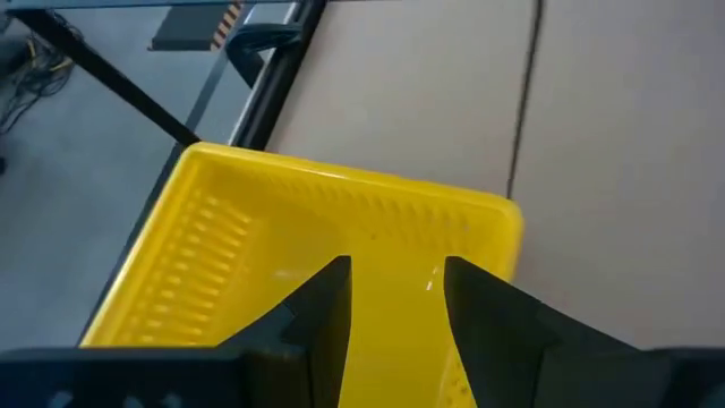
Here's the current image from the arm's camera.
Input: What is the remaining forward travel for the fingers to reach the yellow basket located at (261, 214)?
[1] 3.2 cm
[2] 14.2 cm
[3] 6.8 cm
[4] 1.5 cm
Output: [2] 14.2 cm
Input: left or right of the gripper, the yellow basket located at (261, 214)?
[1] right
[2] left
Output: [2] left
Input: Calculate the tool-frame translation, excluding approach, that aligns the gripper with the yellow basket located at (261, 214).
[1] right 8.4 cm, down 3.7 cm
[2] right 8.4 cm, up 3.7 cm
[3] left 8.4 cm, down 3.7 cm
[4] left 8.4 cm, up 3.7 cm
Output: [3] left 8.4 cm, down 3.7 cm
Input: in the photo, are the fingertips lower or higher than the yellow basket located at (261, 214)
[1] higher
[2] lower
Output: [2] lower
